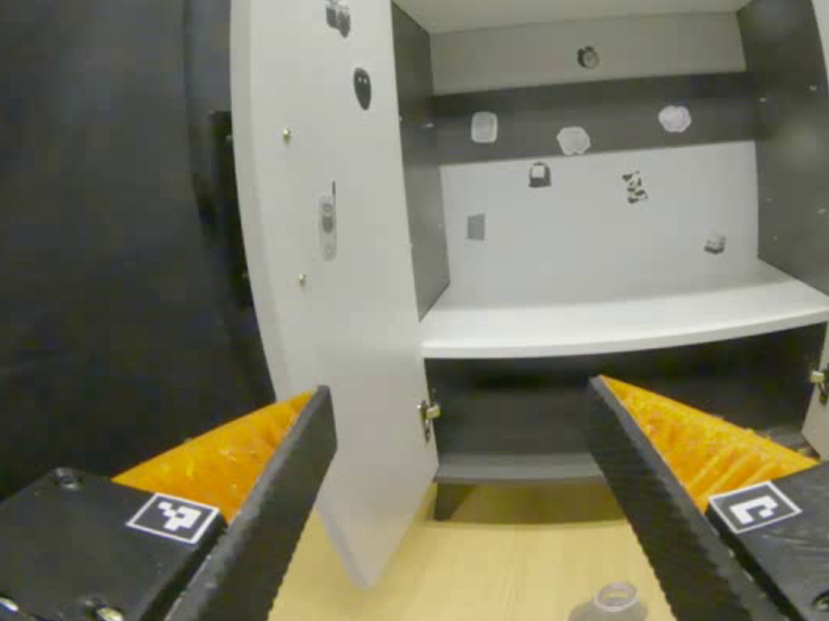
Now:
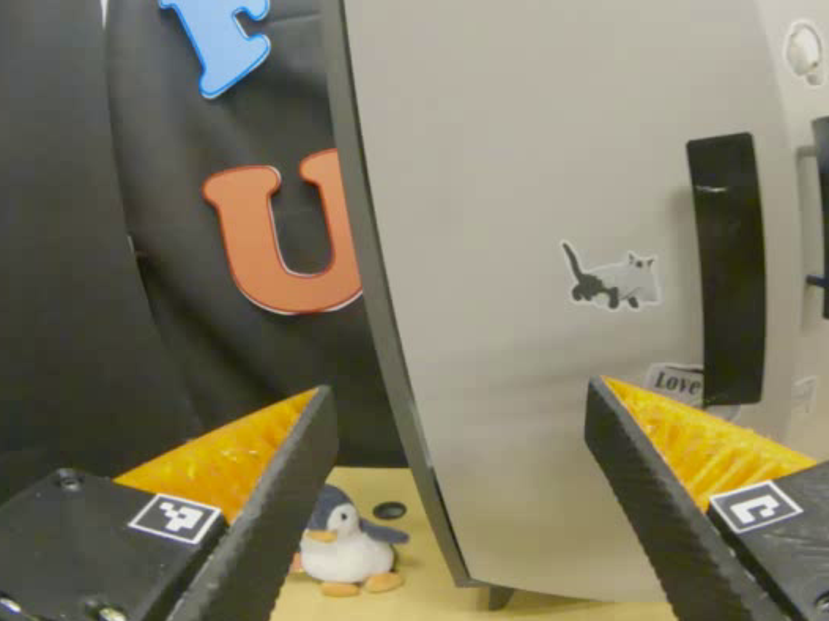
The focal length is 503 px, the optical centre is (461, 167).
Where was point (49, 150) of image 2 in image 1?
[130, 104]
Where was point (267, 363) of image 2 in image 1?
hidden
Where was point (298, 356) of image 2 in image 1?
hidden
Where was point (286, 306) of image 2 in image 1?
hidden
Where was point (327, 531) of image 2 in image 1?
hidden
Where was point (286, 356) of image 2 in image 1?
hidden
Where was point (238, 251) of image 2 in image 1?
hidden
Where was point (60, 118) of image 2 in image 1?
[141, 79]
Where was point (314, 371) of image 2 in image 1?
hidden
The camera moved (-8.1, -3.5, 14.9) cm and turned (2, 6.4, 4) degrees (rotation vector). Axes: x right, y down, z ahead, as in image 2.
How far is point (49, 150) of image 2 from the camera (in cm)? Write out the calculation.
Match in image 1: (130, 104)
Lens distortion: too large to triangulate
Depth ≈ 66.7 cm
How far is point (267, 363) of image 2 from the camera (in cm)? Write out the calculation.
Match in image 1: hidden, so can't triangulate
Depth ≈ 89.9 cm
